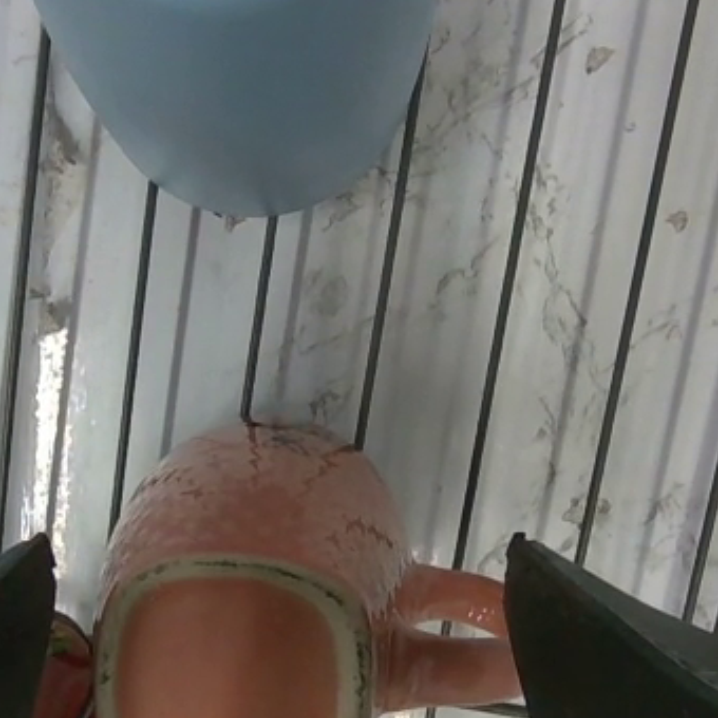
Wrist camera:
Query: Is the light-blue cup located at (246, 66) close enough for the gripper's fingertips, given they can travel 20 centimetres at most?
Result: yes
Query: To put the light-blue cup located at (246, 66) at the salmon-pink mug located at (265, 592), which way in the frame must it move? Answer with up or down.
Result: down
